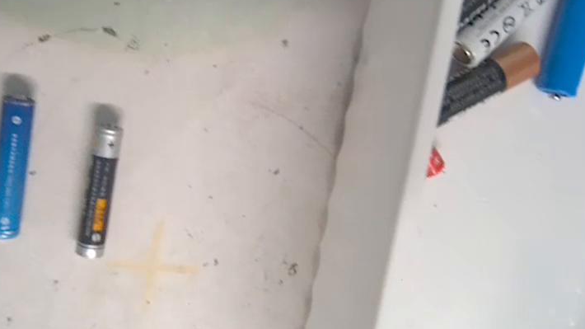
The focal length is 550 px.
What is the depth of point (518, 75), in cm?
21.1
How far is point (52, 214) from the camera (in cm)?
19.2
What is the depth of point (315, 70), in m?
0.205
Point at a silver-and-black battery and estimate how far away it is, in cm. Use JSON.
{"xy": [104, 148], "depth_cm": 18.4}
